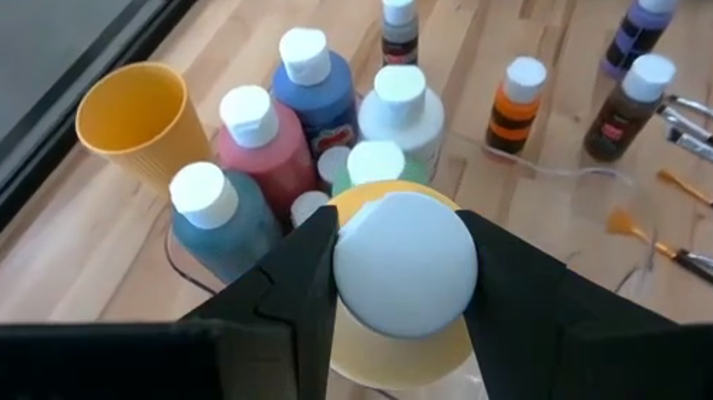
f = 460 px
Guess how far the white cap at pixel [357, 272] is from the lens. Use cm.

8.4 centimeters

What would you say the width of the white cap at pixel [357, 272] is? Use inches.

1.1 inches

